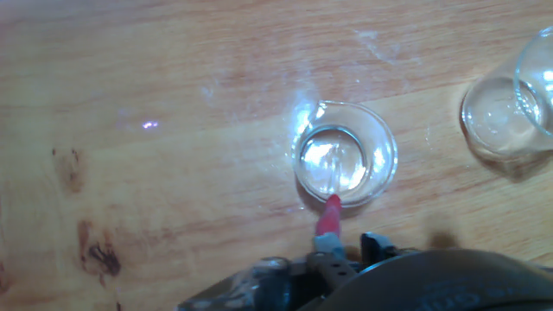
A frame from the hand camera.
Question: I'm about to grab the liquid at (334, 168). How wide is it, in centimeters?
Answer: ~5.7cm.

